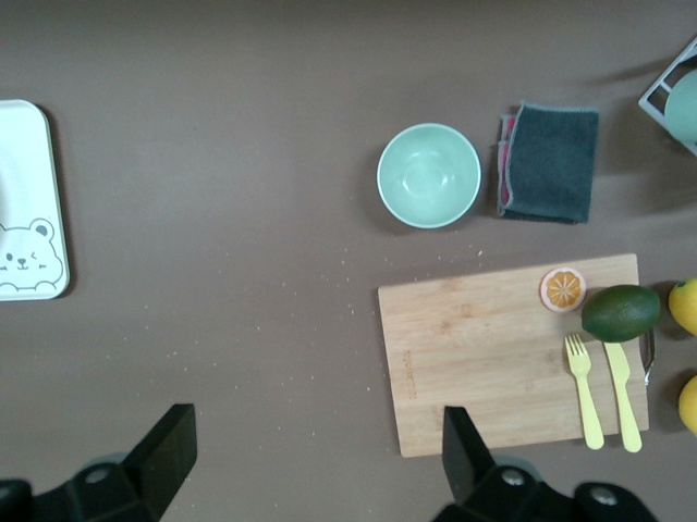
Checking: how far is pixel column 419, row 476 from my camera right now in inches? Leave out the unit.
23.3
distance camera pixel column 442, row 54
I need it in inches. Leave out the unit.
20.8
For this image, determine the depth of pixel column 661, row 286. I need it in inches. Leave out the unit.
21.3
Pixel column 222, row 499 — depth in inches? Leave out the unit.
24.2
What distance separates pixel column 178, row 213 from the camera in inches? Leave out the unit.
22.4
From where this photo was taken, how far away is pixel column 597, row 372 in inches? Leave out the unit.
21.4
